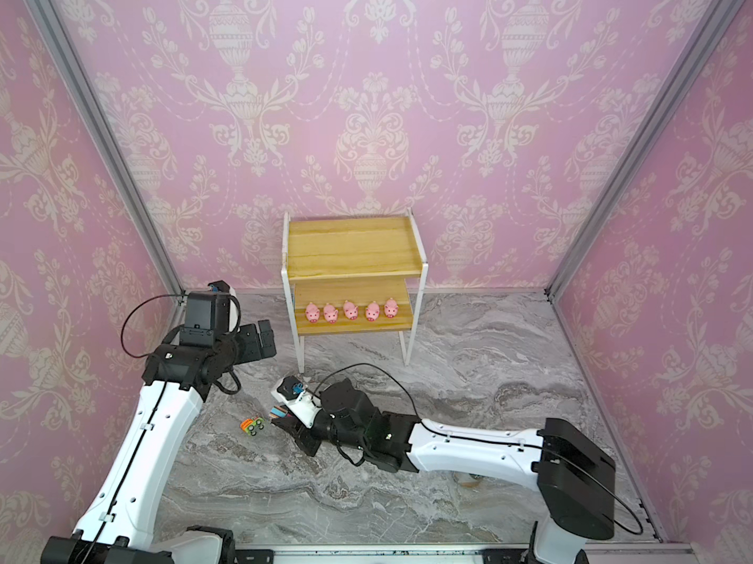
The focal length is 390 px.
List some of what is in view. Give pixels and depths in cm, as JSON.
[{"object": "orange green toy truck", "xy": [250, 427], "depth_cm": 92.3}, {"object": "wooden two-tier shelf white frame", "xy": [341, 276], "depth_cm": 79.7}]
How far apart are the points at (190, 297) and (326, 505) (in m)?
0.538
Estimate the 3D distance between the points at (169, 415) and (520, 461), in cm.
42.1
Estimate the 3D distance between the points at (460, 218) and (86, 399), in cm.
100.9
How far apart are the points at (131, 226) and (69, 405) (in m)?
0.488
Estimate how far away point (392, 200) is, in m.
1.031
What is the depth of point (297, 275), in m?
0.803
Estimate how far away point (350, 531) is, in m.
0.805
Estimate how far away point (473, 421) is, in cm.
96.0
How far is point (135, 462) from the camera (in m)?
0.429
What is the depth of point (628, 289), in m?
0.963
